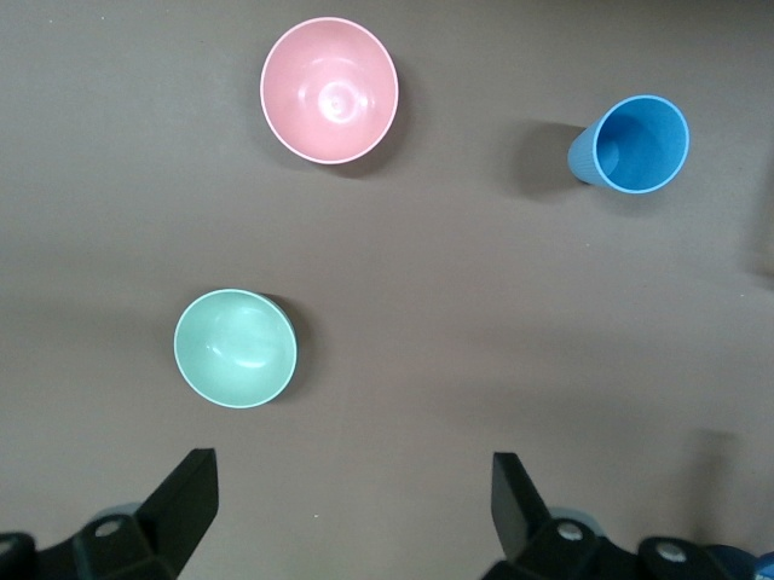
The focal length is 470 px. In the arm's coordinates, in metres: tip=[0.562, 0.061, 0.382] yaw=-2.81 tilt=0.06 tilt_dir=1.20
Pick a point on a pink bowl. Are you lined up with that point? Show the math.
Pink bowl: at (329, 77)
Spot straight below the gripper: (390, 289)
Offset right in the image ~ -0.060 m
Offset up in the image ~ 0.229 m
Image right, in the arm's axes = (cos(yaw), sin(yaw)) = (cos(-2.81), sin(-2.81)) = (-0.946, -0.326)
Image up, in the arm's axes = (-sin(yaw), cos(yaw)) = (0.326, -0.946)
Move = offset right * image right + offset up * image up = -0.060 * (-0.946, -0.326) + 0.229 * (0.326, -0.946) = (0.131, -0.197) m
Target = tip + move = (0.562, 0.061) + (0.131, -0.197) = (0.693, -0.136) m
Distance to move = sqrt(0.131**2 + (-0.197)**2) = 0.237 m
Lined up (within 0.02 m)? 0.237 >= 0.02, so no
